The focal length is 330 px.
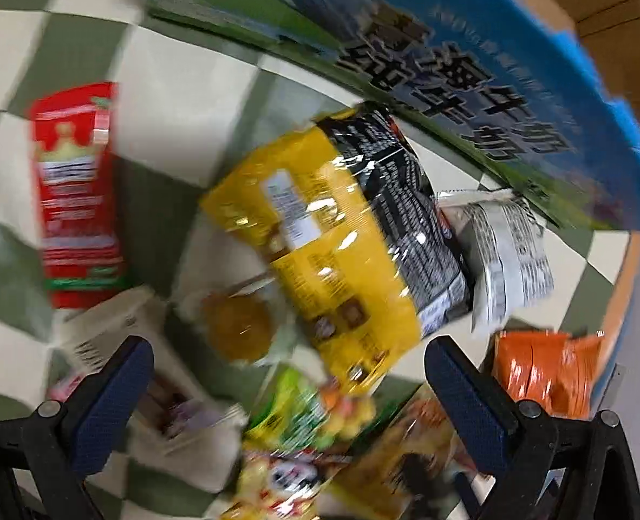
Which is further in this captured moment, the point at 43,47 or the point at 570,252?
the point at 570,252

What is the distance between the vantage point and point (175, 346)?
187mm

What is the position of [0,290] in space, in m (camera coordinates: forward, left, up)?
(0.150, 0.218, -0.027)

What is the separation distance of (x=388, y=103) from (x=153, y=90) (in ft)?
0.451

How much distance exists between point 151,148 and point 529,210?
252 millimetres

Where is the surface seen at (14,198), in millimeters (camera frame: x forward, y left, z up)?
(141, 190, 36)

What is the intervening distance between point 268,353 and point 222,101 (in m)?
0.152

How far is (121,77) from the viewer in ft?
0.484

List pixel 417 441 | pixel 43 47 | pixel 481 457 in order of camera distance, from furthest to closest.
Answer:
1. pixel 417 441
2. pixel 43 47
3. pixel 481 457

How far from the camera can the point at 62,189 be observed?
0.478 feet

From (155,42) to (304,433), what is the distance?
268 mm

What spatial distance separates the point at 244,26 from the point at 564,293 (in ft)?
1.037

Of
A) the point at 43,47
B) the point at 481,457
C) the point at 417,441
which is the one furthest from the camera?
the point at 417,441

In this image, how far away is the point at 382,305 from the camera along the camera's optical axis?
0.584ft

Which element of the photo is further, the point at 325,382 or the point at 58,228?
the point at 325,382

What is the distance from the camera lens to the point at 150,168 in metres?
0.163

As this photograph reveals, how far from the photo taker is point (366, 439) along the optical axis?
23.3 cm

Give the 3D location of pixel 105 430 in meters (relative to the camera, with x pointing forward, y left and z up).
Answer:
(0.068, 0.056, -0.048)

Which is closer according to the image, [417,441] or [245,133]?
[245,133]

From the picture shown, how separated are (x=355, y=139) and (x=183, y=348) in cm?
15.8

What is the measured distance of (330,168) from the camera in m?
0.159

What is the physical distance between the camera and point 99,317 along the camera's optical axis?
0.530 ft

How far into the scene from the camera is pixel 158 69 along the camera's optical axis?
0.498 feet
